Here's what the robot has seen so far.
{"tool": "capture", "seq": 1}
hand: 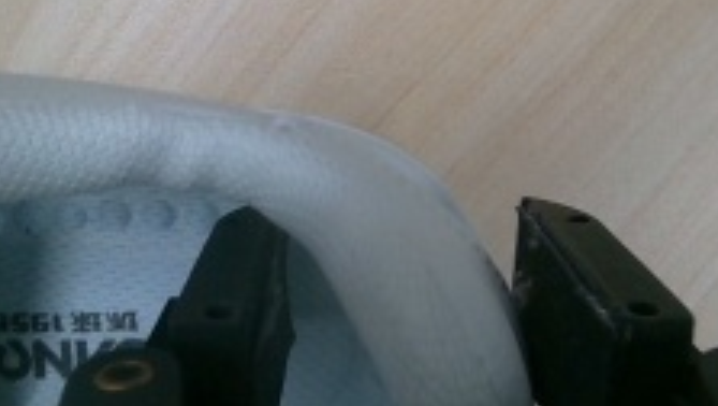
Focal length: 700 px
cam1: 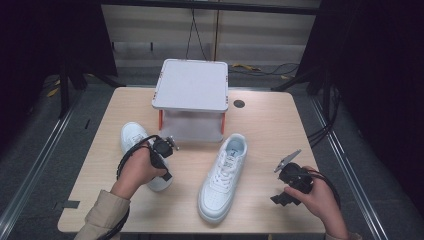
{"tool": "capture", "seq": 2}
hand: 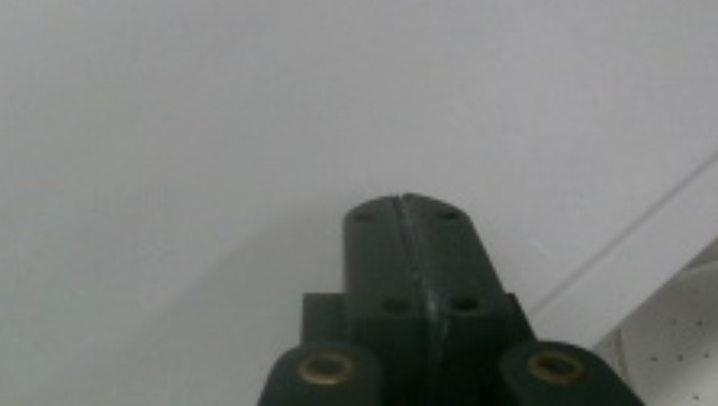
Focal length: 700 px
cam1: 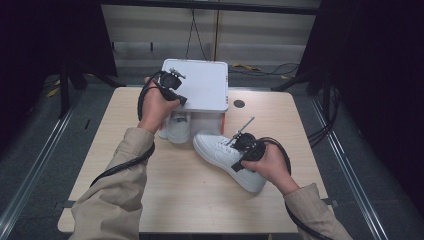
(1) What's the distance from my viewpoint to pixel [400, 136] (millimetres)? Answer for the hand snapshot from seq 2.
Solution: 128 millimeters.
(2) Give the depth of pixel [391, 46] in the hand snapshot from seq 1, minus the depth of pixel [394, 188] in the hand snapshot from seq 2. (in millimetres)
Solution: 28 millimeters.
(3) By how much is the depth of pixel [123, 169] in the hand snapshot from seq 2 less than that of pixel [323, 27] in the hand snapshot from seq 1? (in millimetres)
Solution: 24 millimeters.
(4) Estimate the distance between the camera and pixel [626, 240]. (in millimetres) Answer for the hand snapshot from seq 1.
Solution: 162 millimeters.
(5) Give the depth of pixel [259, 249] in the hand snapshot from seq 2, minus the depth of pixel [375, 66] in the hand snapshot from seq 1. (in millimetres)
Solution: -33 millimeters.
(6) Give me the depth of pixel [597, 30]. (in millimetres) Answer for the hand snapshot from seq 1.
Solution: 157 millimeters.
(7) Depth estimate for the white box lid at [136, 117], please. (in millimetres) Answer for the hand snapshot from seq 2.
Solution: 131 millimeters.
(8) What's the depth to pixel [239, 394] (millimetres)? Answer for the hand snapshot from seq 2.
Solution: 109 millimeters.
